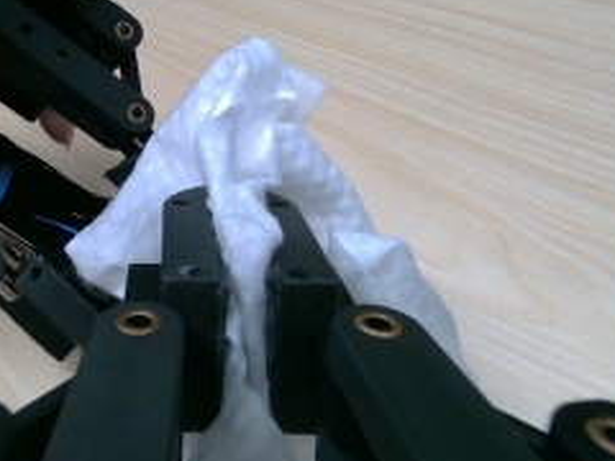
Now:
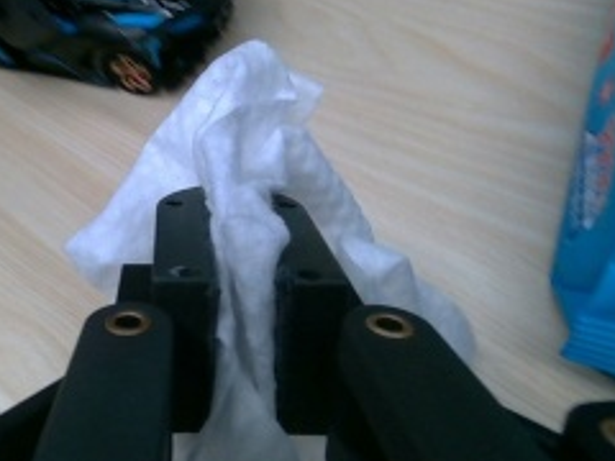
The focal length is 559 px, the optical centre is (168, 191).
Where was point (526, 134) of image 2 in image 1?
out of view
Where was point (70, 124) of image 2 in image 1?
hidden
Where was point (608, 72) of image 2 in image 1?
out of view
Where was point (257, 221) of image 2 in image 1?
moved
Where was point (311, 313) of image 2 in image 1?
on the gripper
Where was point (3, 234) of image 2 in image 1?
out of view
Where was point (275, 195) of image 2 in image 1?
moved
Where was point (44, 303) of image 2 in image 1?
out of view
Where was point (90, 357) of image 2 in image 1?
on the gripper
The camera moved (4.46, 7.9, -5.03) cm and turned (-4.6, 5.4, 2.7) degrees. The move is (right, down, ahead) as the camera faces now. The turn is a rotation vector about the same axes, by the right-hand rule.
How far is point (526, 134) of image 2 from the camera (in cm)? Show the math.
Same point in image 1: out of view, so can't triangulate
Depth by eye ≈ 17.2 cm
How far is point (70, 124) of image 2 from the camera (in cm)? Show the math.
Same point in image 1: hidden, so can't triangulate
Depth by eye ≈ 21.7 cm
